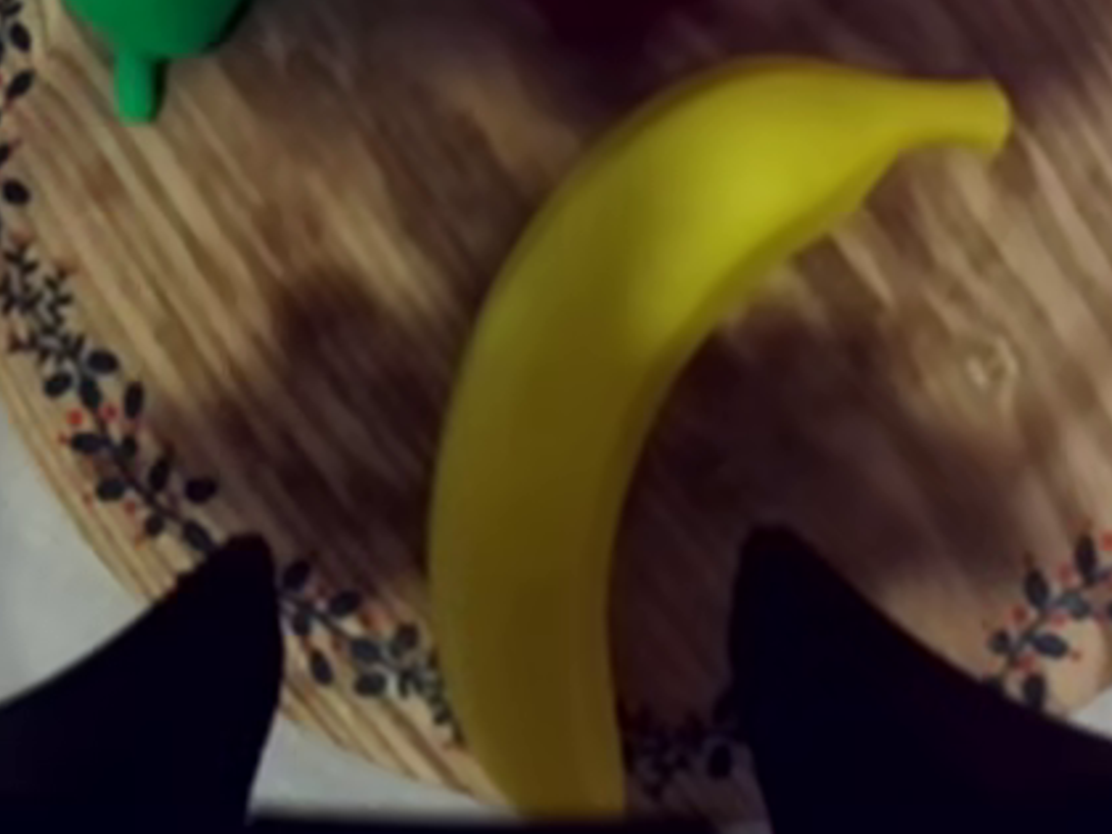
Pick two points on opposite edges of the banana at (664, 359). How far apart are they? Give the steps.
Physical size ≈ 12.3 cm
Edge pixels: (459, 719), (833, 66)
Size in pixels = √((833 − 459)² + (719 − 66)²) = 753 px
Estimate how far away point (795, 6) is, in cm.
16.9
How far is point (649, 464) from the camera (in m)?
0.186
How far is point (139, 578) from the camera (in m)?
0.196
